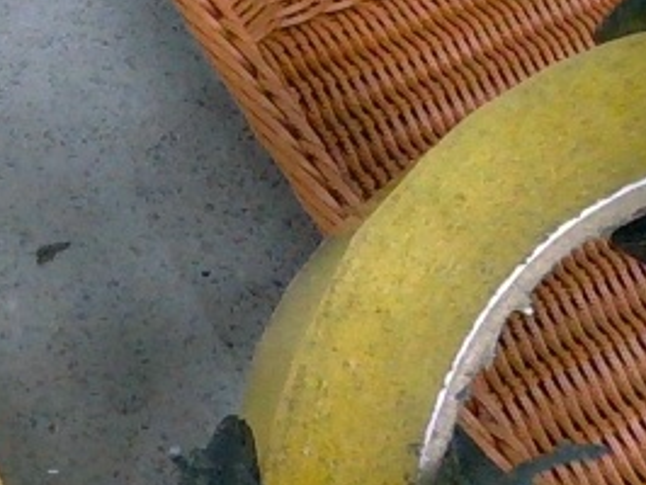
Question: What's the range from the camera to the point at (195, 294)?
A) 65.6 centimetres
B) 31.8 centimetres
Answer: B)

Question: Say the depth of the point at (210, 229).
A) 13.1 centimetres
B) 8.3 centimetres
C) 33.2 centimetres
D) 20.9 centimetres
Answer: C)

Question: Distance of the point at (161, 44) from the lens?
A) 82.9 centimetres
B) 55.3 centimetres
C) 36.8 centimetres
Answer: C)

Question: Distance, the point at (161, 44) to the point at (431, 418)?
A) 29.7 centimetres
B) 61.9 centimetres
Answer: A)

Question: What's the depth of the point at (603, 221) in this frame?
A) 10.3 centimetres
B) 32.5 centimetres
C) 22.2 centimetres
D) 15.1 centimetres
Answer: A)

Question: What's the distance to the point at (431, 418) from the camera position?
A) 9.5 centimetres
B) 5.2 centimetres
C) 1.6 centimetres
D) 2.8 centimetres
Answer: A)

Question: How far is the point at (200, 120) from me, looking through this camera?
A) 35.4 centimetres
B) 16.1 centimetres
Answer: A)

Question: For this image, determine the depth of the point at (591, 326).
A) 8.3 centimetres
B) 16.5 centimetres
C) 32.8 centimetres
Answer: C)

